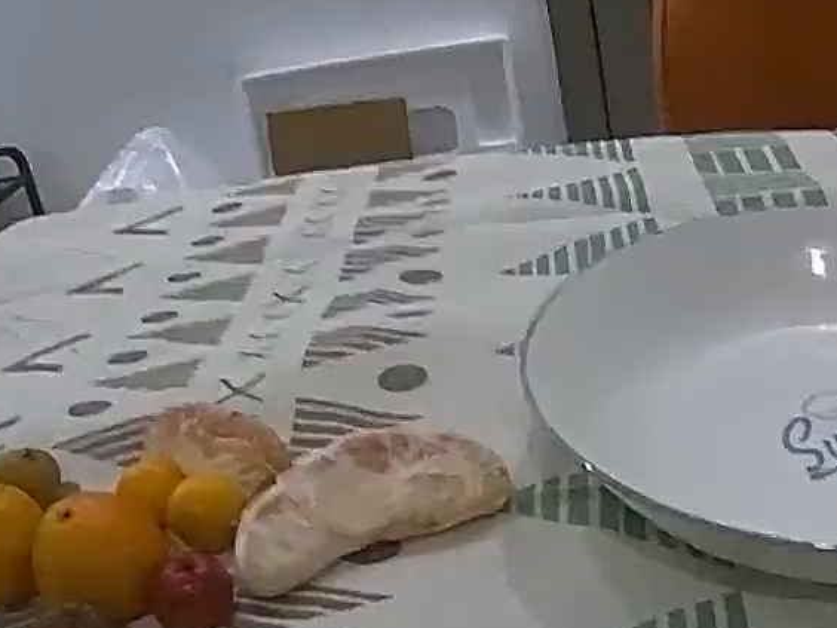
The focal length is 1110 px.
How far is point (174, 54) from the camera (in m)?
1.882
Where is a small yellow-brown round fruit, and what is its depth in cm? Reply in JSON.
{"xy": [205, 504], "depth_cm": 35.1}
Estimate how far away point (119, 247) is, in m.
0.633
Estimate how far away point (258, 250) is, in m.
0.570
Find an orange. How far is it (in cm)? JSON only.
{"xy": [97, 544], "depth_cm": 32.5}
